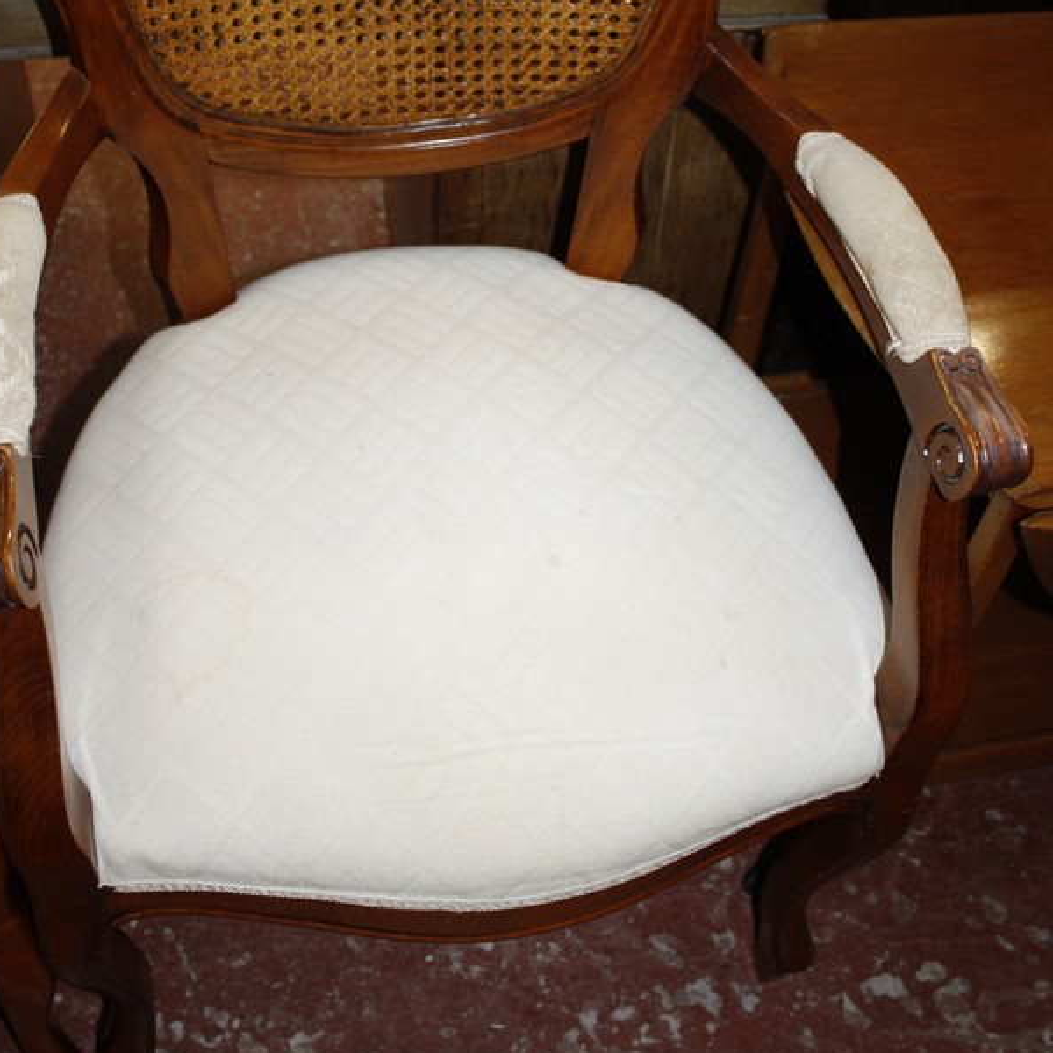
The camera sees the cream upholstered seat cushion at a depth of 1.3 m.
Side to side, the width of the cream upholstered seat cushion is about 0.5 m.
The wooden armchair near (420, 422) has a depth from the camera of 1.4 m.
